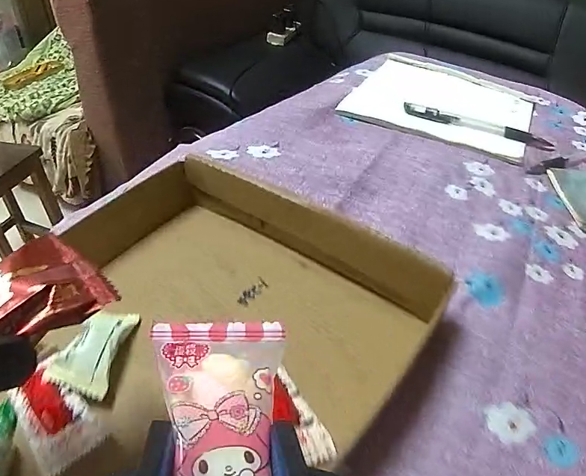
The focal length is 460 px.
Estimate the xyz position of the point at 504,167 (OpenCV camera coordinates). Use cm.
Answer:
(19.1, -6.8, 38.0)

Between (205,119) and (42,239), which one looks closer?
(42,239)

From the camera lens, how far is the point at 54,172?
5.128ft

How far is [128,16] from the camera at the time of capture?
3.614 feet

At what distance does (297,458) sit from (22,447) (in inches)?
6.64

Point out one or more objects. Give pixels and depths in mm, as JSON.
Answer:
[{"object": "purple flowered tablecloth", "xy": [525, 431], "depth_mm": 191}]

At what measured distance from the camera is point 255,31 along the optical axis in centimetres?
147.4

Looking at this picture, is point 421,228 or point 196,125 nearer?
point 421,228

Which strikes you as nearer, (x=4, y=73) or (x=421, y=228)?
(x=421, y=228)

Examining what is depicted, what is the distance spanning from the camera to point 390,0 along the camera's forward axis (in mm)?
1299

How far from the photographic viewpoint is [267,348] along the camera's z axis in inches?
5.16

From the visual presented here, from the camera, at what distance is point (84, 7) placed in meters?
1.00

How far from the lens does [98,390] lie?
199 mm

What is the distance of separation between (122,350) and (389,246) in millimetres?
154

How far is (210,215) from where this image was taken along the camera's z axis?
0.32 metres

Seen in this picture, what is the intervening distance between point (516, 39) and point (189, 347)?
1.36 meters

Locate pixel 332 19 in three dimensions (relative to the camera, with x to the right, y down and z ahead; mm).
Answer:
(153, -743, 1429)

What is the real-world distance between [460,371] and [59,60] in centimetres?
250.5
